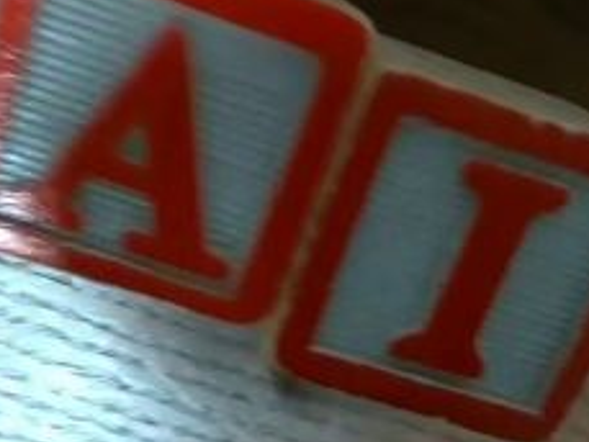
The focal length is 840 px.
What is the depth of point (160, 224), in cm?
7.1
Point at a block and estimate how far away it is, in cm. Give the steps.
Location: (502, 206)
Edges: (427, 415), (543, 96)
Apparent size = √((543 - 427)² + (415 - 96)²) = 339 px
Physical size ≈ 3.1 cm
Depth = focal length × physical size / apparent size = 840 × 3.1 / 339 = 7.7 cm
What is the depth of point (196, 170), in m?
0.07
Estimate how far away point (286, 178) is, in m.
0.07
